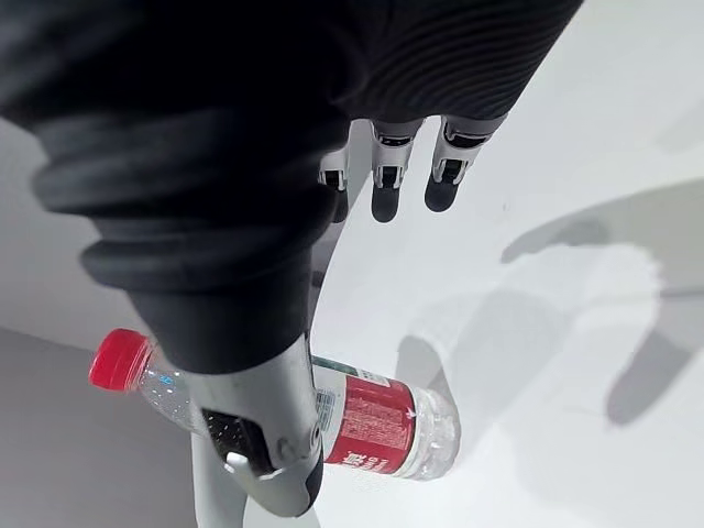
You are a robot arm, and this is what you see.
### Is point (675,254) farther from the camera than the bottle at (374,425), or is it the other way around?
the bottle at (374,425)

### Is point (285,498) farther from the camera than point (193,422), or is it the other way around?
point (193,422)

### Is point (386,327) farther from the camera than point (344,442), or is it the other way around?
point (386,327)

### Is point (597,453) farther from the camera than point (149,396), or is it the other way around?
point (149,396)

### Compute the norm of the vector from point (344,442) to the bottle at (374,425). Report lengths in mm.
21 mm

### Work out how far point (149,396) is from point (386,327). Report lengths in mm.
215 mm

### How far apart are point (675,254) and point (285,498) in real space, point to point in mm?
172 mm

